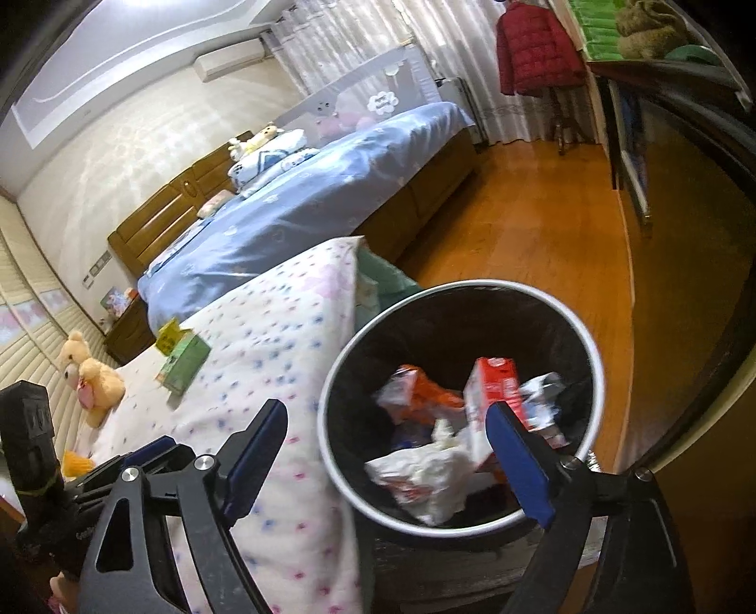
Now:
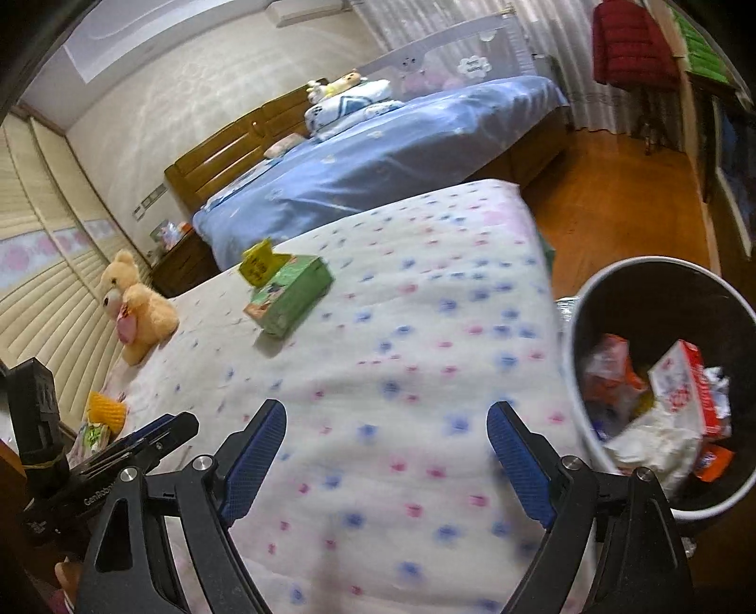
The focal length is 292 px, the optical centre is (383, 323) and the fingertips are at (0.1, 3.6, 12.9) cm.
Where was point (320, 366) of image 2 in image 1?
[194, 413]
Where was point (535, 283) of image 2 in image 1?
[314, 339]
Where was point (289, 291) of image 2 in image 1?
[179, 362]
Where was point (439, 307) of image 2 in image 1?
[253, 365]
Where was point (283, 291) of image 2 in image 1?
[175, 362]
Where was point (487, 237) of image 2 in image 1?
[297, 303]
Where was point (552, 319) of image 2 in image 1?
[317, 366]
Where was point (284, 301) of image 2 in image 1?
[176, 369]
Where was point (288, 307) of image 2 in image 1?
[180, 373]
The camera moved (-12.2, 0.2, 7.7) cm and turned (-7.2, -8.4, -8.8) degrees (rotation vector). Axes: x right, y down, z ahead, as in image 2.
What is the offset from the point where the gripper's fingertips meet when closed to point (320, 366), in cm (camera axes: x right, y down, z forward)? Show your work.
Match in image 1: (194, 413)
Lens distortion: too large to triangulate
Depth by eye ≈ 20.1 cm
Right of the camera = (x - centre x) * depth / focal length = (320 - 383) * 20.1 / 292 = -4.3 cm
Down from the camera = (y - centre y) * depth / focal length = (366 - 323) * 20.1 / 292 = 3.0 cm
From the fingertips = (right, down, depth) - fingertips = (-4.3, 3.0, 20.1) - (0.1, 3.6, 12.9) = (-4.4, -0.6, 7.2) cm
Between the fingers? no
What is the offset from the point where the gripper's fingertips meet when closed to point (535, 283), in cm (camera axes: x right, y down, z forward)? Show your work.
Match in image 1: (314, 339)
Lens distortion: too large to triangulate
Depth by eye ≈ 17.0 cm
Right of the camera ≈ 9.8 cm
Down from the camera ≈ -2.6 cm
From the fingertips = (right, down, depth) - fingertips = (9.8, -2.6, 17.0) - (0.1, 3.6, 12.9) = (9.7, -6.2, 4.1) cm
Between the fingers? no
